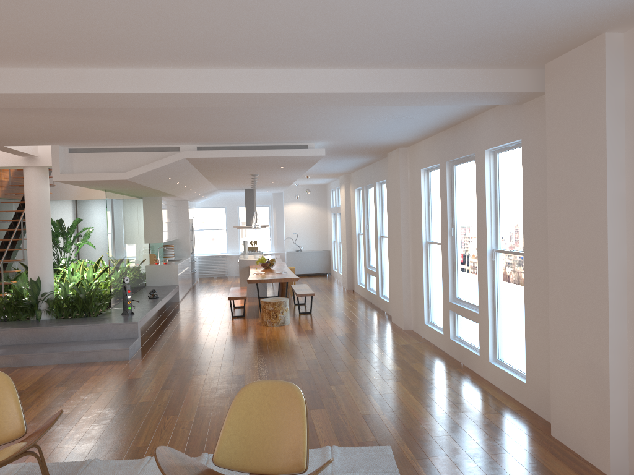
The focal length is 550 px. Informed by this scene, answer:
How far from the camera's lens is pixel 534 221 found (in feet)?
15.0

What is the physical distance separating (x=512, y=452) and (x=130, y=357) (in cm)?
481

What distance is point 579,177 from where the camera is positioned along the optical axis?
3708 millimetres

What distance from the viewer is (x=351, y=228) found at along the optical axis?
12801mm

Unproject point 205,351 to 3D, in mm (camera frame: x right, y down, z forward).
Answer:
(-1468, 1501, 7213)

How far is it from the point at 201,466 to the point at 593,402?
2.55 metres

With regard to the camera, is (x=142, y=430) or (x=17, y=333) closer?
(x=142, y=430)

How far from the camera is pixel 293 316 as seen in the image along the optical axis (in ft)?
31.6

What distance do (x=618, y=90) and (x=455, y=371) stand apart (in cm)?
349

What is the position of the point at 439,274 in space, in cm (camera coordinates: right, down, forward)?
(159, 48, 714)

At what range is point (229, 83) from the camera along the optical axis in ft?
12.9

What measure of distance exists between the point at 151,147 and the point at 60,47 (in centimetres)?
377

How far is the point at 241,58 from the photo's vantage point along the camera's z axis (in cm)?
370

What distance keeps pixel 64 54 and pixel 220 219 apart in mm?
13576

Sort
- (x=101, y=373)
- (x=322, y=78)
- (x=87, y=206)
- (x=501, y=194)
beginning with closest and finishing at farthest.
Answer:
1. (x=322, y=78)
2. (x=501, y=194)
3. (x=101, y=373)
4. (x=87, y=206)

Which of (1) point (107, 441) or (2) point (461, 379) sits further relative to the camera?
(2) point (461, 379)

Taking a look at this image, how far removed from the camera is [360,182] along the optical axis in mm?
11553

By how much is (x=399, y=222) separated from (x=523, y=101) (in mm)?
3757

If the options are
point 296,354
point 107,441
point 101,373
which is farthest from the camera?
point 296,354

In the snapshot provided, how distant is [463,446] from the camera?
4.03m

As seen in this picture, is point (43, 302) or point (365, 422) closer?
point (365, 422)

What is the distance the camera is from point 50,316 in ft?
26.2

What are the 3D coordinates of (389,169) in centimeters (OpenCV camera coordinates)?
(114, -108, 869)
